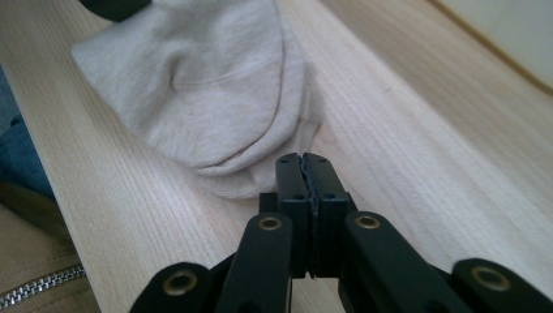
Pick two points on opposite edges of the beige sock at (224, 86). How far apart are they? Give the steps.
Real size ≈ 7.9 cm
Endpoints: (137, 136), (297, 46)
Apparent size = sqrt((297 - 137)^2 + (136 - 46)^2) = 184 px
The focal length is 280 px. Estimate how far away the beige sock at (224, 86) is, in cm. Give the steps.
Depth = focal length * real size / apparent size = 280 * 7.9 / 184 = 12.0 cm
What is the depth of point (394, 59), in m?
0.143
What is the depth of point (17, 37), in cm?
16.7
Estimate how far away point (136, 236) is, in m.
0.125
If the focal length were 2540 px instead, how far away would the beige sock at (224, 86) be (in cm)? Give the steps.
Depth = focal length * real size / apparent size = 2540 * 7.9 / 184 = 109.1 cm
